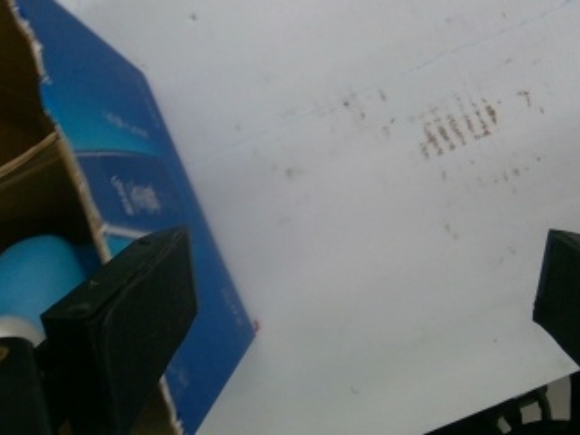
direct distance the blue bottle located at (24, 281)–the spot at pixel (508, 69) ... 0.368 meters.
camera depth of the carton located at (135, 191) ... 0.230 meters.
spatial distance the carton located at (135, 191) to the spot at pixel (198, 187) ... 0.116 meters.
